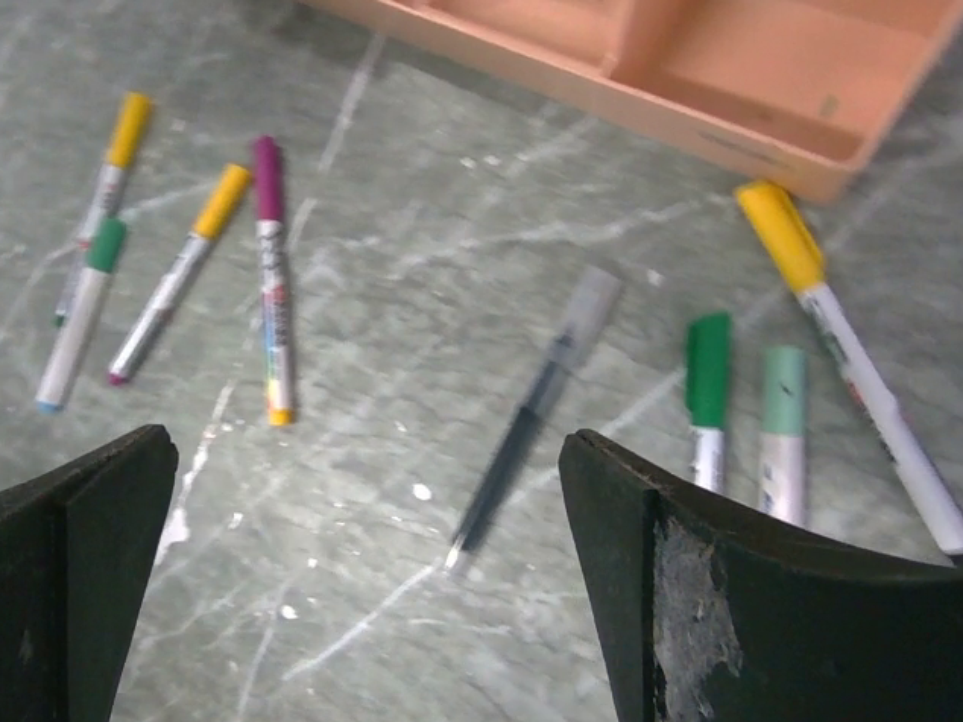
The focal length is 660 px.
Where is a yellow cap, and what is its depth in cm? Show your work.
Pixel: (775, 219)
Endpoints: (753, 182), (813, 284)
Size in pixels = √((813 − 753)² + (284 − 182)²) = 118 px
Actual size ≈ 4.1 cm
Depth = focal length × actual size / size in pixels = 660 × 4.1 / 118 = 22.9 cm
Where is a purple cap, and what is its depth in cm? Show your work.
Pixel: (265, 148)
Endpoints: (265, 136), (270, 219)
Size in pixels = √((270 − 265)² + (219 − 136)²) = 83 px
Actual size ≈ 4.2 cm
Depth = focal length × actual size / size in pixels = 660 × 4.2 / 83 = 33.4 cm
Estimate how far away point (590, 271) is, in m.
0.258
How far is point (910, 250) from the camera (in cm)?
21.8
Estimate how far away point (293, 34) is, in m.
0.330
